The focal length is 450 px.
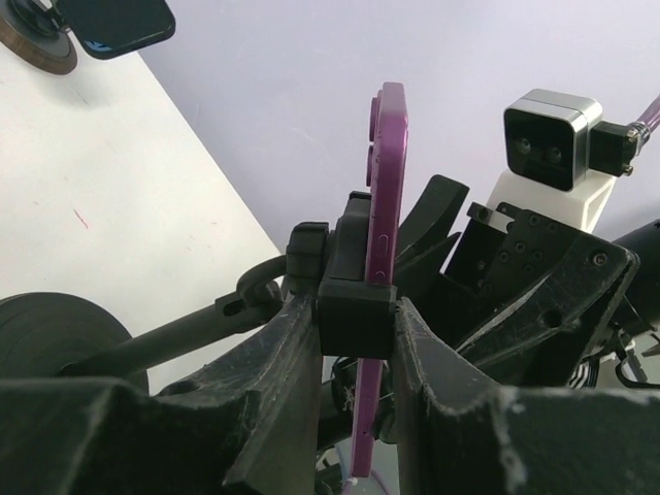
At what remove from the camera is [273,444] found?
0.252ft

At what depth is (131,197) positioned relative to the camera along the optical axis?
1.409 ft

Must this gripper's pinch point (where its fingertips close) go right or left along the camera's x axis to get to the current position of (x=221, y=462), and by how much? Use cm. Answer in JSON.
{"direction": "left", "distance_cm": 2.3}

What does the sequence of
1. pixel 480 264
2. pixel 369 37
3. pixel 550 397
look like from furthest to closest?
pixel 369 37
pixel 480 264
pixel 550 397

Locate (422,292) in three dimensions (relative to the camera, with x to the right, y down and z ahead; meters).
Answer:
(0.051, 0.025, 0.243)

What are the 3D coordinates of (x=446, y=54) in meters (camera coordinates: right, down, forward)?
(0.162, -0.269, 0.610)

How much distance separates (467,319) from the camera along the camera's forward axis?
0.228 metres

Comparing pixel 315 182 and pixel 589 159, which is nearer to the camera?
pixel 589 159

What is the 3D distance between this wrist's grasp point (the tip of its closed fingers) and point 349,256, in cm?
2.0

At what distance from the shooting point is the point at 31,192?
0.330 meters

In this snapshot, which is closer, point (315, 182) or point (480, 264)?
point (480, 264)

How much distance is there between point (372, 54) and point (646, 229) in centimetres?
47.1

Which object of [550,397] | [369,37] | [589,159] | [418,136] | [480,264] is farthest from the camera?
[418,136]

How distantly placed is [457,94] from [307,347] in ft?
1.986

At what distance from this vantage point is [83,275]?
333mm

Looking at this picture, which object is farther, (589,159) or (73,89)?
(73,89)

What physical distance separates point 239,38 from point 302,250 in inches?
21.13

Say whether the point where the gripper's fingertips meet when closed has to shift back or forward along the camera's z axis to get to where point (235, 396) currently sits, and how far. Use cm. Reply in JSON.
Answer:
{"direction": "back", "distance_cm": 8.2}

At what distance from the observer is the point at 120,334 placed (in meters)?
0.305

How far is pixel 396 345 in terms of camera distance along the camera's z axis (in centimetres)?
11.6

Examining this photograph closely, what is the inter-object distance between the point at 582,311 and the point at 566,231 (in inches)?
1.80

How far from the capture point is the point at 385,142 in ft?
0.352

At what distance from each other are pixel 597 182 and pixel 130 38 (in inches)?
14.30

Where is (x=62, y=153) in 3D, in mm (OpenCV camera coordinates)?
(-211, -75, 376)

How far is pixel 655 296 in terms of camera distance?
8.97 inches

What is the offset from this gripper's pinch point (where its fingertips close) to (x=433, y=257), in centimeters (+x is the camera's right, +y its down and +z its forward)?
(4.6, -1.3, 8.8)

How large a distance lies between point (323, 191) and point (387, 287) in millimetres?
573
